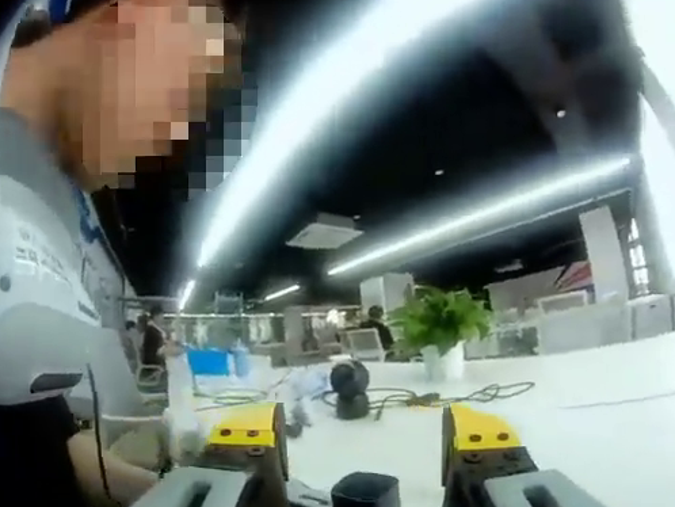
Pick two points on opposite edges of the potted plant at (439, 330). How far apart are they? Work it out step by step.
Physical size ≈ 25.9 cm
Opposite edges: (418, 351), (474, 298)
Size in the image = √((474 - 418)² + (351 - 298)²) = 77 px
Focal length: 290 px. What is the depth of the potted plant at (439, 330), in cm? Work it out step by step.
Distance from the camera = focal length · physical size / size in the image = 290 · 25.9 / 77 = 97.5 cm
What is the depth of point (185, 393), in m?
0.83
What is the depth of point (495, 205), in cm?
371.6
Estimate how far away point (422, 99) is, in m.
2.06
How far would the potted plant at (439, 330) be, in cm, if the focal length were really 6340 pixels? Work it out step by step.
Distance from the camera = focal length · physical size / size in the image = 6340 · 25.9 / 77 = 2132.5 cm
